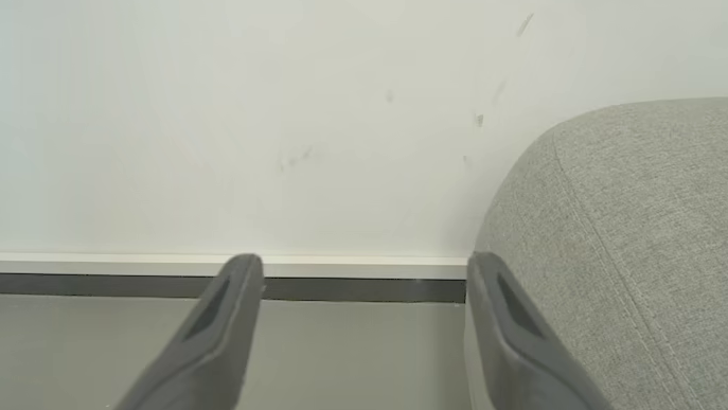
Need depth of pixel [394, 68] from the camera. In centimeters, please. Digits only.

50.3

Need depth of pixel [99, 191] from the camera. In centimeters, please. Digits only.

60.4

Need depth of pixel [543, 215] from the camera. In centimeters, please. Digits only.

31.4

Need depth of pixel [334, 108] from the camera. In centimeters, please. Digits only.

52.8

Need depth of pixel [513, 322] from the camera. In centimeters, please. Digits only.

9.3

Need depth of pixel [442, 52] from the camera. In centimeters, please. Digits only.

49.1

